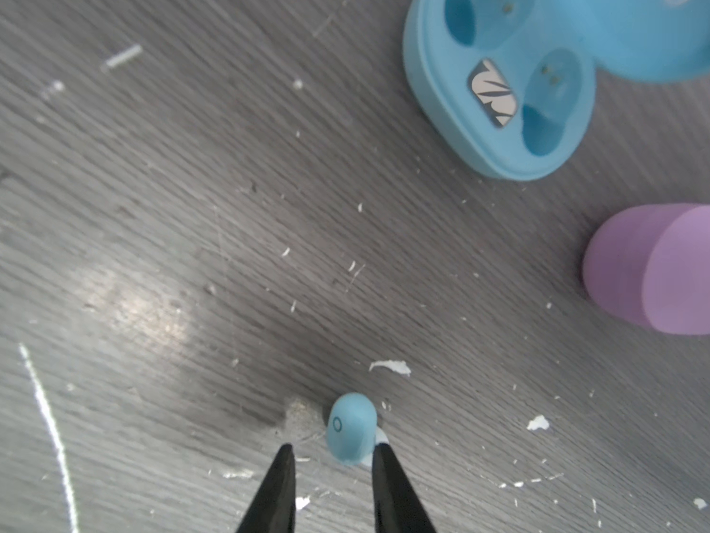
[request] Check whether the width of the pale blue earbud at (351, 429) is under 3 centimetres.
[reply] yes
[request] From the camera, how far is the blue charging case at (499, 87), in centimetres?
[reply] 8.3
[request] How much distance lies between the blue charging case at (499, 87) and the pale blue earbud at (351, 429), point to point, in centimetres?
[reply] 10.0
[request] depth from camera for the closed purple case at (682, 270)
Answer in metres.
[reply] 0.101
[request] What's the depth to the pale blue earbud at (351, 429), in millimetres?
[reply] 101
